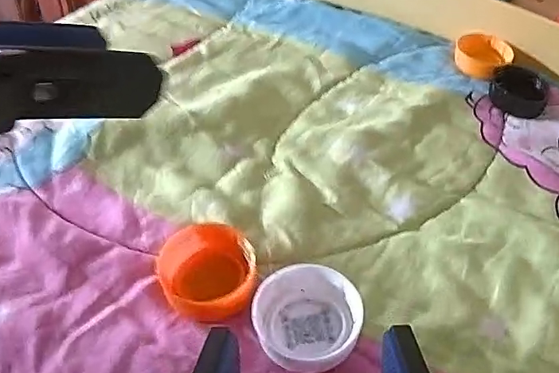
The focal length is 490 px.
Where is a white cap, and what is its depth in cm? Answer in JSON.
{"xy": [308, 312], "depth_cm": 14.5}
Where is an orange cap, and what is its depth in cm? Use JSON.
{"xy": [206, 266], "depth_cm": 15.2}
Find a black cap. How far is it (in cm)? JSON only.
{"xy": [516, 89], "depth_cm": 21.9}
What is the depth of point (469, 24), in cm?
24.3
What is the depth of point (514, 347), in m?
0.138
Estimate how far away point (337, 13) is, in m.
0.264
